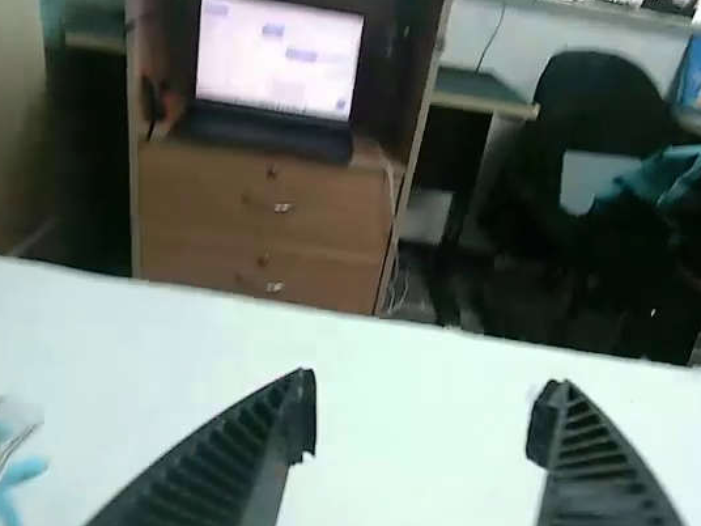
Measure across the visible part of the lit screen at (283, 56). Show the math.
Physical size ≈ 32.5 cm
Endpoints: (199, 43), (355, 68)
Size in pixels = sqrt((355 - 199)^2 + (68 - 43)^2) = 158 px
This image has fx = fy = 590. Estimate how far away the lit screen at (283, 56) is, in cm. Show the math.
Depth = focal length * physical size / size in pixels = 590 * 32.5 / 158 = 121.4 cm
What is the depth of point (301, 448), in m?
0.129
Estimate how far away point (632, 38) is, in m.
1.827
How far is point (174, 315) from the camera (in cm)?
38.6
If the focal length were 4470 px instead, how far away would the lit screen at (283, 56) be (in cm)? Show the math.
Depth = focal length * physical size / size in pixels = 4470 * 32.5 / 158 = 919.5 cm
